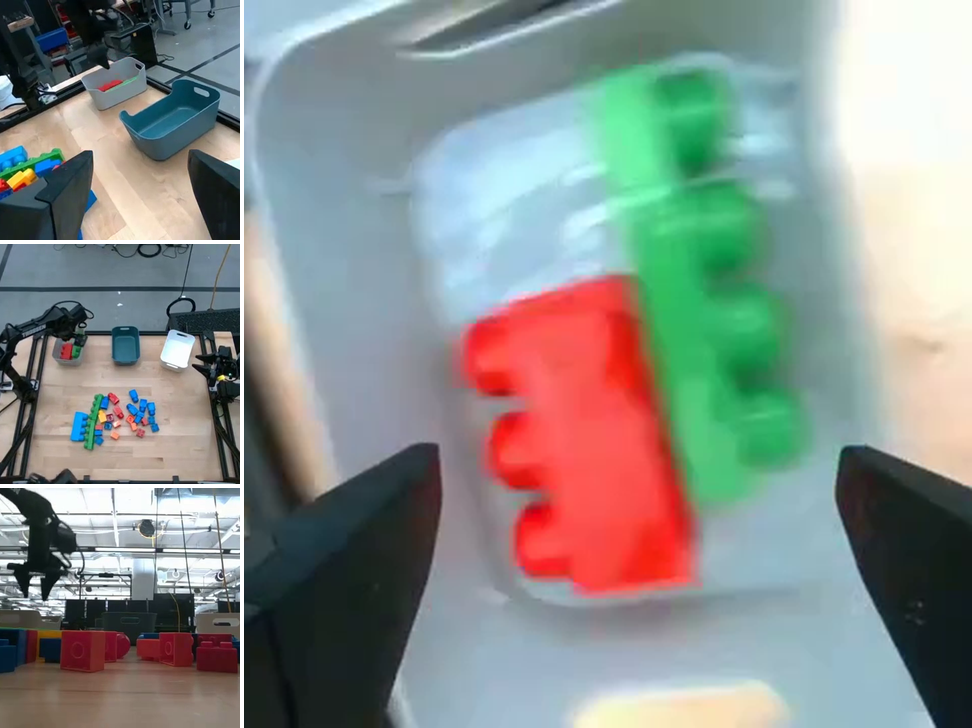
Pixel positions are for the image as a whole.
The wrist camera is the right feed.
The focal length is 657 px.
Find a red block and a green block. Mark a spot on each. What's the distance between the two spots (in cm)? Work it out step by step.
Red block: at (578, 438), depth ≈ 20.4 cm
Green block: at (712, 283), depth ≈ 18.5 cm
Difference in the image plane ≈ 5.9 cm
Depth difference = 20.4 − 18.5 = 1.9 cm
Total distance = √(difference in the image plane² + depth difference²) = √(5.9² + 1.9²) = 6.2 cm
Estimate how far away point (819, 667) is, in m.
0.236
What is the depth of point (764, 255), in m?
0.215
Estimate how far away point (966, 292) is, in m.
0.206
